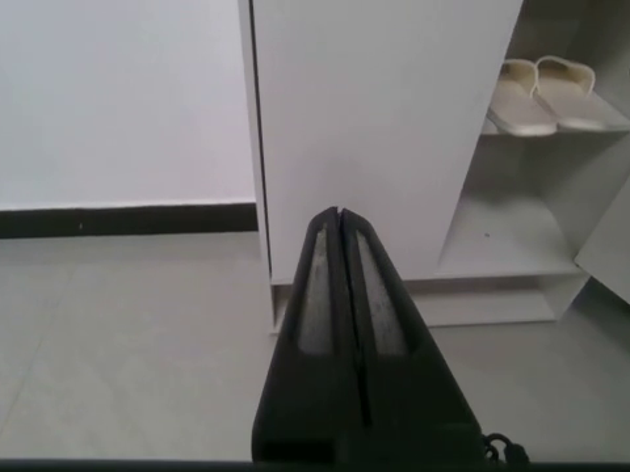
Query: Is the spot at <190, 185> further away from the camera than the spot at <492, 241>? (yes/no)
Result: yes
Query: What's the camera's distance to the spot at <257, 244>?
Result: roughly 84.1 cm
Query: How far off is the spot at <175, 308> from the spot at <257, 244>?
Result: roughly 20.1 cm
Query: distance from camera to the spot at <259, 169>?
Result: roughly 48.0 cm
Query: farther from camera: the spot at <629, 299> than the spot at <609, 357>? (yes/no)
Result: no
